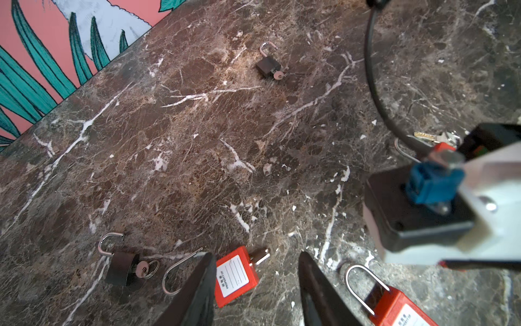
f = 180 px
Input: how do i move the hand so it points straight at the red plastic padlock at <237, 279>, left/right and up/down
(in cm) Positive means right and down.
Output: -1.7, 10.7
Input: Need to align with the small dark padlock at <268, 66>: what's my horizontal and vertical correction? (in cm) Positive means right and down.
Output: 2.7, -7.8
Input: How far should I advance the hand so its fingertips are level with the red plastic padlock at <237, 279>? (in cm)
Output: 5.8
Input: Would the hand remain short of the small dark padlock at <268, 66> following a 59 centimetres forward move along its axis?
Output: no
